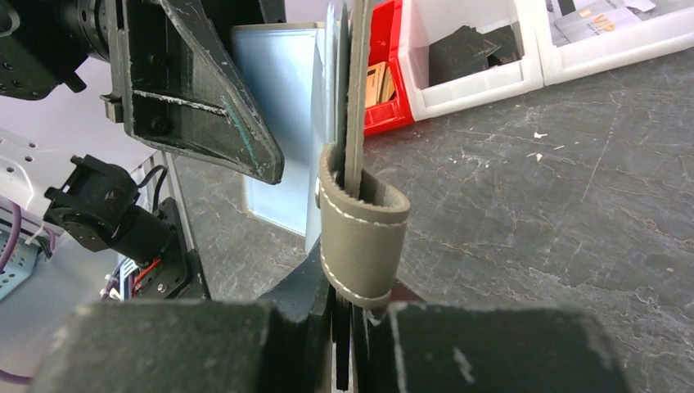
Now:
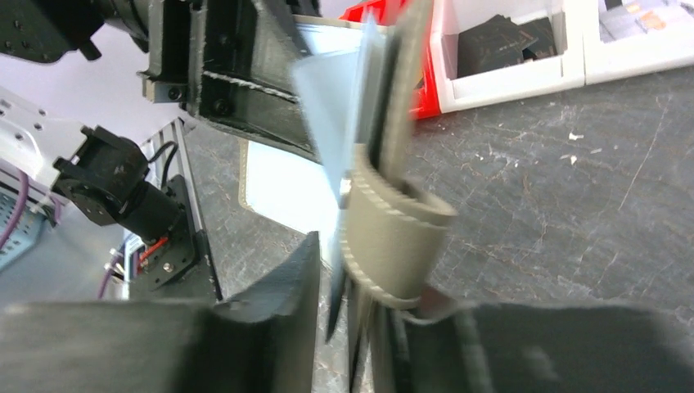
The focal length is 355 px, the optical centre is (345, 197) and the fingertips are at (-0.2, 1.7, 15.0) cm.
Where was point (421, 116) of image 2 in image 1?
[396, 126]
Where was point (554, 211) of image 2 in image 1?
[523, 207]
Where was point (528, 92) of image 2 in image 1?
[494, 96]
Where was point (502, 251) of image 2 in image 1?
[476, 248]
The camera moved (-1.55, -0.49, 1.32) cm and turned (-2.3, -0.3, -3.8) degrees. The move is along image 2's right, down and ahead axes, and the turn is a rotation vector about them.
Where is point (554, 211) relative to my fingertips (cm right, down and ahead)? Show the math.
Same point in image 1: (523, 207)
Lens distortion: small
With the camera's turn undone = (523, 207) rotated by (2.3, 0.3, 3.8) degrees = (525, 205)
Shift in x = 525 - 554 = -29 px
Pixels from centre = 525 - 345 = 180 px
Depth = (focal length * move right - pixels from centre * move ahead) / shift = (355 * (-1.55) - 180 * 1.32) / (-29) = (-550.25 - 237.6) / (-29) = -787.85 / (-29) = 27.2 cm
Right of the camera ≈ 16.2 cm
Down from the camera ≈ 1.1 cm
From the fingertips = (right, down, depth) - fingertips = (16.2, 1.1, 27.2) - (-0.2, 1.7, 15.0) = (16.4, -0.6, 12.2) cm
If I closed now, would that point be between the fingertips? no
